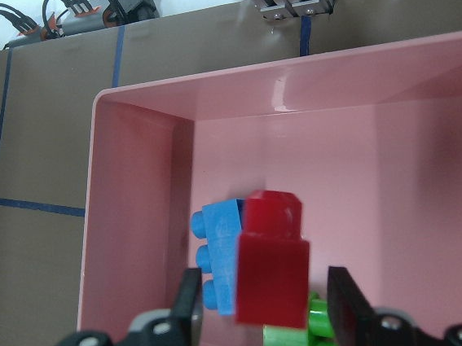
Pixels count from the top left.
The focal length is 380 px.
<question>Estimate the distance between the fingertips and the blue block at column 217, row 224. (Unit: centimeters) Just the number.</question>
<answer>17.9</answer>
